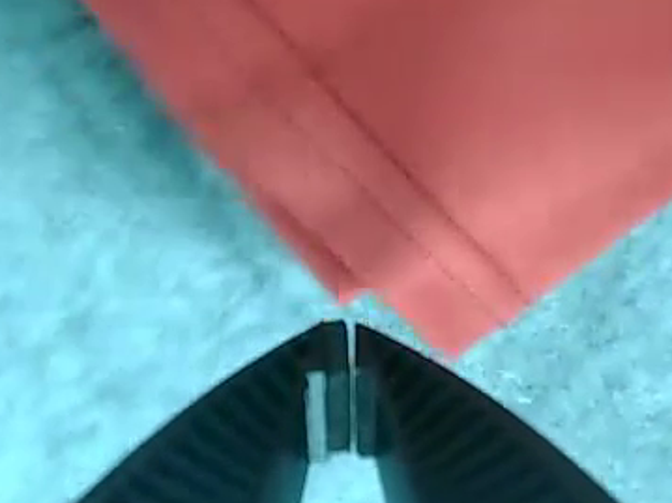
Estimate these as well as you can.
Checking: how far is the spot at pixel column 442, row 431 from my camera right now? Approx. 0.108 m.
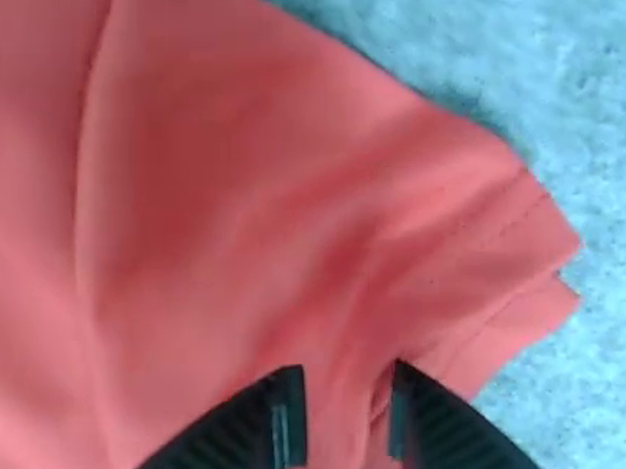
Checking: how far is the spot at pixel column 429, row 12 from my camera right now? Approx. 0.112 m.
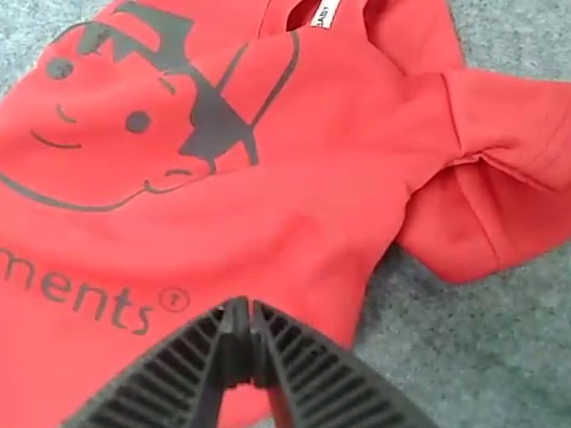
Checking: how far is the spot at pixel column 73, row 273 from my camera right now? Approx. 0.198 m.
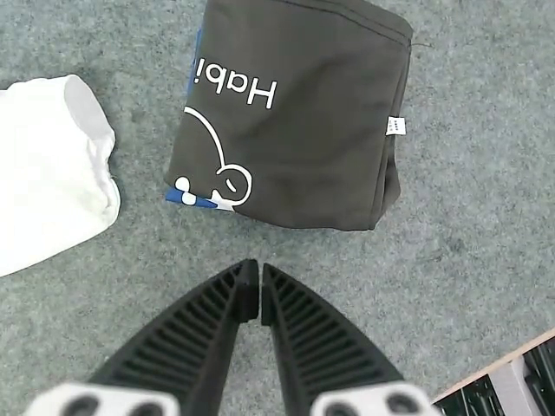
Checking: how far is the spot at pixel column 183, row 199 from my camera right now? Approx. 0.278 m.
